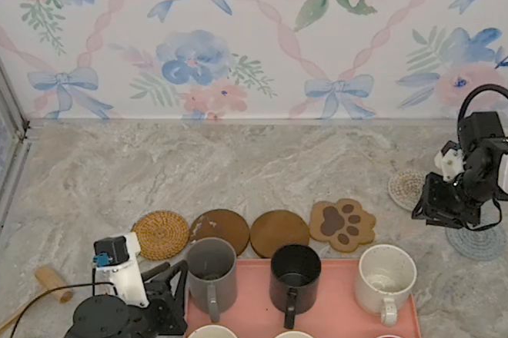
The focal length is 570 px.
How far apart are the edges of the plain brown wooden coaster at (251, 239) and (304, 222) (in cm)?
10.3
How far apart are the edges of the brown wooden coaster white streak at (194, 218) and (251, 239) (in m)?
0.113
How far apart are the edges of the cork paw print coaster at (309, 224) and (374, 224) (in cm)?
12.0
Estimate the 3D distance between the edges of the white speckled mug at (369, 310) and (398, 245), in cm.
11.3
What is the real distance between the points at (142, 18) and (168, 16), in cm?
4.9
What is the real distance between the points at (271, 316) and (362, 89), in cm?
52.3
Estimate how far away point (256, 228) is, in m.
1.060
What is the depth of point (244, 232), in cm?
104.8
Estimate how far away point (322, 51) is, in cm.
112.6
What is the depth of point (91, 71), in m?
1.163
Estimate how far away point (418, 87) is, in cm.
119.8
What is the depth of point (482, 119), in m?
0.863
